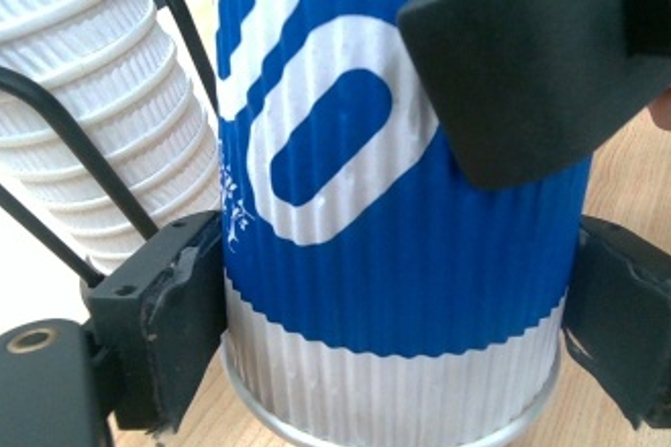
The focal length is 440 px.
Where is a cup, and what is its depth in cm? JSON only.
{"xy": [396, 270], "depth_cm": 5.7}
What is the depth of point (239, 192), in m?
0.06
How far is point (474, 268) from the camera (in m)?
0.06
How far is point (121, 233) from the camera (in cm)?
17.4
